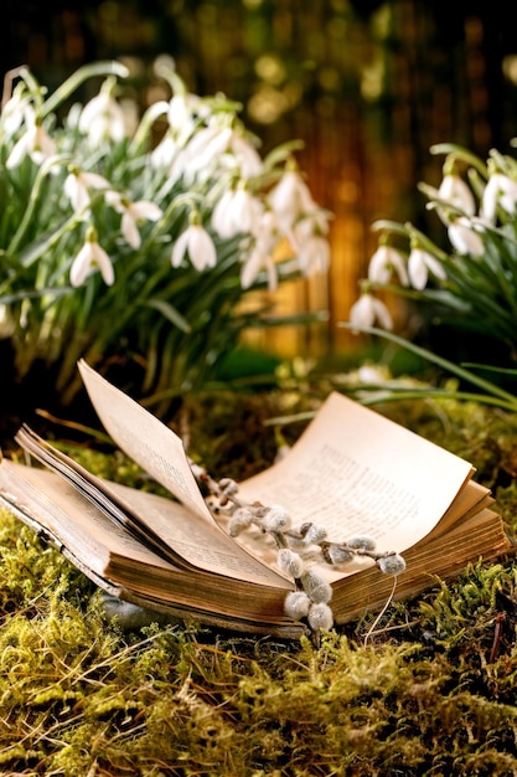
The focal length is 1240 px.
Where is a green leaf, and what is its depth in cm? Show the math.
Location: (167, 313)
Edges: (148, 299), (191, 329)
Size in the image = sqrt((191 - 148)^2 + (329 - 299)^2) = 52 px
Actual size ≈ 2.6 cm
Depth = focal length * actual size / size in the image = 1240 * 2.6 / 52 = 62.0 cm
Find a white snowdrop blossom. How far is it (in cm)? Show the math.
Location: (262, 253)
Edges: (249, 287), (272, 211)
Size in the image = sqrt((272 - 249)^2 + (287 - 211)^2) = 79 px
Actual size ≈ 4.0 cm
Depth = focal length * actual size / size in the image = 1240 * 4.0 / 79 = 62.8 cm
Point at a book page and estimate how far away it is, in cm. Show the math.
Location: (362, 477)
Edges: (243, 482), (464, 484)
Size in the image = sqrt((464 - 243)^2 + (484 - 482)^2) = 221 px
Actual size ≈ 9.6 cm
Depth = focal length * actual size / size in the image = 1240 * 9.6 / 221 = 53.9 cm
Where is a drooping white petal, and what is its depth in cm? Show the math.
Location: (291, 199)
Edges: (290, 227), (291, 170)
Size in the image = sqrt((291 - 290)^2 + (227 - 170)^2) = 57 px
Actual size ≈ 3.0 cm
Depth = focal length * actual size / size in the image = 1240 * 3.0 / 57 = 65.3 cm
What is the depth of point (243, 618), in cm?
46.8
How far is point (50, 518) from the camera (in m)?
0.48
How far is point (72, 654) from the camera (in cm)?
46.6
